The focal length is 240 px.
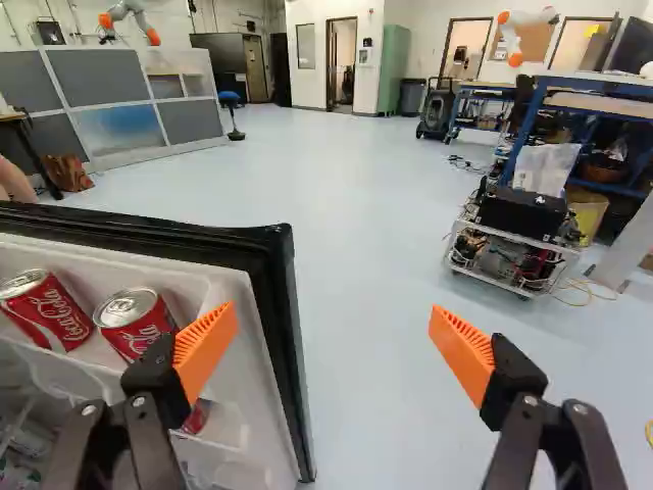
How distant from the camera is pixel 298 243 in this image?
1665mm

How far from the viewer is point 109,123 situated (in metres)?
2.72

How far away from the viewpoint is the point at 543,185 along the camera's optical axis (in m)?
1.20

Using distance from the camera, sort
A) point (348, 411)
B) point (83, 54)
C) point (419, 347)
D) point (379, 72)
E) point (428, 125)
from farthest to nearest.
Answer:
1. point (379, 72)
2. point (428, 125)
3. point (83, 54)
4. point (419, 347)
5. point (348, 411)

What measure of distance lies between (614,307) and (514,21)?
411.0 centimetres

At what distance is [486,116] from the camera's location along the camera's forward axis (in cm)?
406.4

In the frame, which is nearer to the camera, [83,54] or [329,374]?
[329,374]

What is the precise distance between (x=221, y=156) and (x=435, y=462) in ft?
12.40

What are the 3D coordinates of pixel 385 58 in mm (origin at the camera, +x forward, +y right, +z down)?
(5647, 1157, -4564)

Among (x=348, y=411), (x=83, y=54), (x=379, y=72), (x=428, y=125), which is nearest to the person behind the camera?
(x=348, y=411)

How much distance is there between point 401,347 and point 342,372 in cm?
27.6

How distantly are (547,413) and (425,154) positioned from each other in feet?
13.19

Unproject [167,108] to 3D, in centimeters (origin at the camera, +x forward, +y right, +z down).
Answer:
(311.9, -216.0, -188.0)

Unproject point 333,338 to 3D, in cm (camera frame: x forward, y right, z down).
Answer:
(106.8, -1.1, 36.6)

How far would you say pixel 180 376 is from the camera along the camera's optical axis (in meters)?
0.12

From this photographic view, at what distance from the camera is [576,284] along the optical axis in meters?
1.37

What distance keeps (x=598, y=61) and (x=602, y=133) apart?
4858 mm

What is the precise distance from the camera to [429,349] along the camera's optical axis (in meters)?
1.03

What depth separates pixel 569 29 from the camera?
4355mm

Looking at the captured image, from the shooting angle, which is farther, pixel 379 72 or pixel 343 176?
pixel 379 72

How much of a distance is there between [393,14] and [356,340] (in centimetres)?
736.2

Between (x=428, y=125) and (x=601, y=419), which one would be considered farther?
(x=428, y=125)

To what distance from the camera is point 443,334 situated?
0.535 feet
